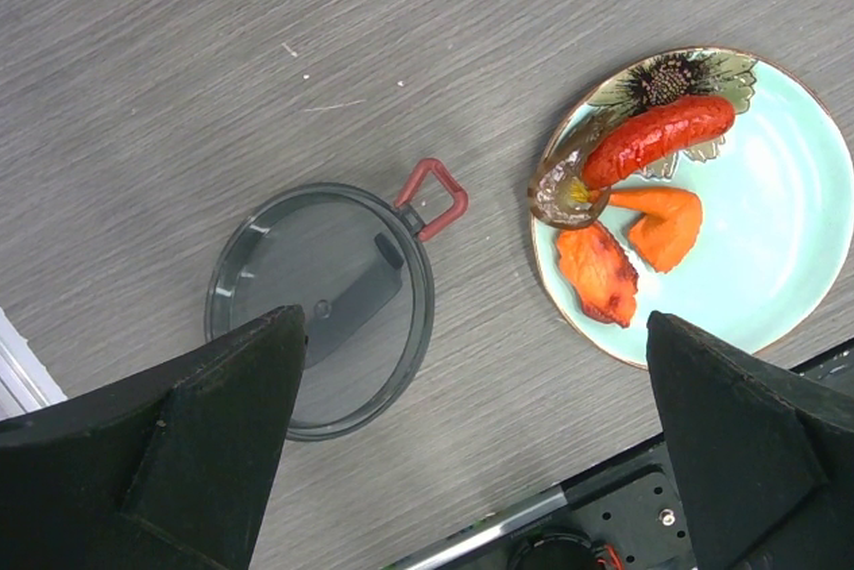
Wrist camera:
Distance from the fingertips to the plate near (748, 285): 286 mm.
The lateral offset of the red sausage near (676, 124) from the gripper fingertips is 110 mm to the right.
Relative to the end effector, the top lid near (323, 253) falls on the left.
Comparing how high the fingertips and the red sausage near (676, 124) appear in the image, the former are lower.
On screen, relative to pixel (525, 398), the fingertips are higher.
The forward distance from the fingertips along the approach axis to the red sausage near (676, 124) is 180 mm.
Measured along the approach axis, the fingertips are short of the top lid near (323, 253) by 152 mm.
